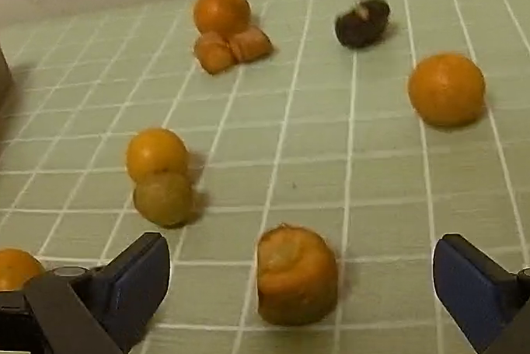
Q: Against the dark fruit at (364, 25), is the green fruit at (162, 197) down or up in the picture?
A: Down
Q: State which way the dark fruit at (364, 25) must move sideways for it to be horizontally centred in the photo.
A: Left
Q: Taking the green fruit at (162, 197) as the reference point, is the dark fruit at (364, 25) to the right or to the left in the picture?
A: Right
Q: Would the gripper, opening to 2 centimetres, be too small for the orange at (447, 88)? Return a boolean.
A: True
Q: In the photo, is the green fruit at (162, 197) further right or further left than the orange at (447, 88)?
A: Left
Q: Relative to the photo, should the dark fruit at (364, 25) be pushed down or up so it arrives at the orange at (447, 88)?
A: Down
